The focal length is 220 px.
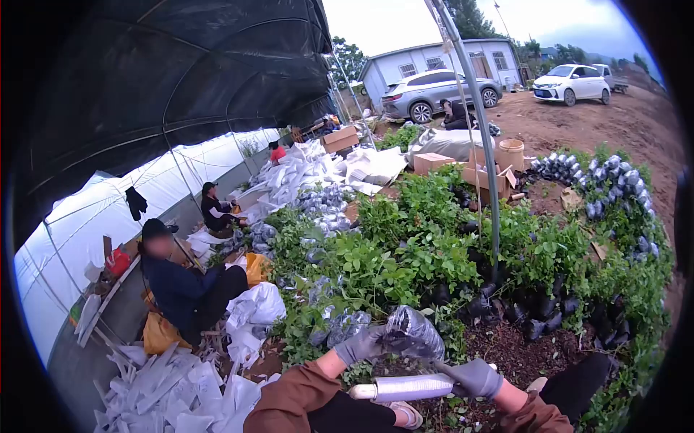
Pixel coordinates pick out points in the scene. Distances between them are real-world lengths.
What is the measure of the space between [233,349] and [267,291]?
433mm

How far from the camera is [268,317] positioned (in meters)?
1.136

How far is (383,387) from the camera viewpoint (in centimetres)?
29.7

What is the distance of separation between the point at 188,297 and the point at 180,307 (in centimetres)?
9.2

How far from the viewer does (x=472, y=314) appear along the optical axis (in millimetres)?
809

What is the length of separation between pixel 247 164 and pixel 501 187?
538.5cm

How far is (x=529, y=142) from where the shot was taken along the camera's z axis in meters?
2.042

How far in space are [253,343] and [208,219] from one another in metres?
2.476

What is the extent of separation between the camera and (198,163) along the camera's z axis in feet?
11.305

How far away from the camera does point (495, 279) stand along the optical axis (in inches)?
33.71

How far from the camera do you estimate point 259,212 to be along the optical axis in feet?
9.001

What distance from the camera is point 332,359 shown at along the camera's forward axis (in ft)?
1.259

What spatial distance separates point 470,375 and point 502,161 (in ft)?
6.531

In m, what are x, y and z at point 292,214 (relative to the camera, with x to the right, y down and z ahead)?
(-0.557, -0.080, 1.991)

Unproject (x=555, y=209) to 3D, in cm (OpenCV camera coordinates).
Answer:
(173.9, -12.3, 131.3)

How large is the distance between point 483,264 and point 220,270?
4.775 ft

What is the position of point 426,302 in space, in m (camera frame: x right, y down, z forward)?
(0.362, 0.391, 1.013)

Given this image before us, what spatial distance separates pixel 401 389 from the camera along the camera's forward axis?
0.293m
